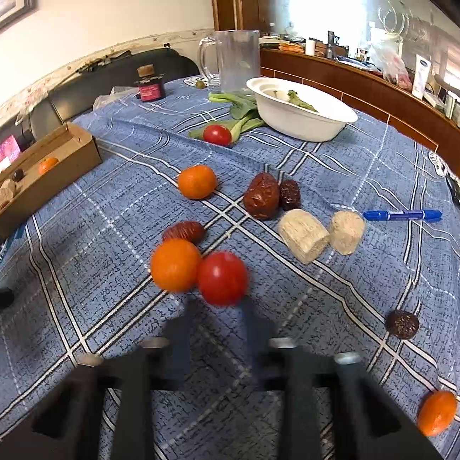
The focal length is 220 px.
If this photo were printed on thin paper and viewed from the front, which side would the tray @ x=41, y=184 be on, right or left? left
Swinging the camera left or right: which one points it more away from the tray @ x=41, y=184? right
